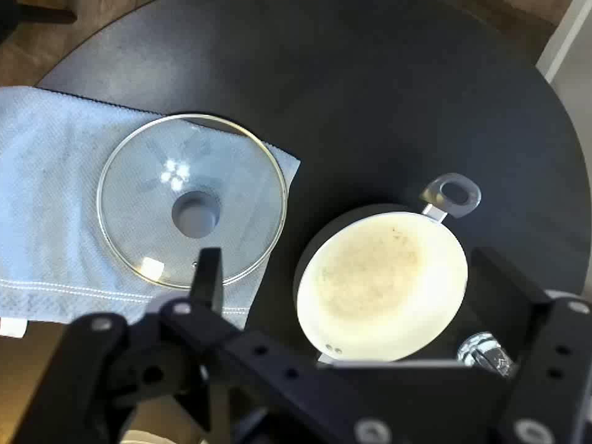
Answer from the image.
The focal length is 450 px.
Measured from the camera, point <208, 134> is 60.3 cm away.
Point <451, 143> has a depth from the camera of 68.9 cm.
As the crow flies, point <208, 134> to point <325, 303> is 33.4 cm.
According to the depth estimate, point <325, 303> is 74.7 cm from the camera.
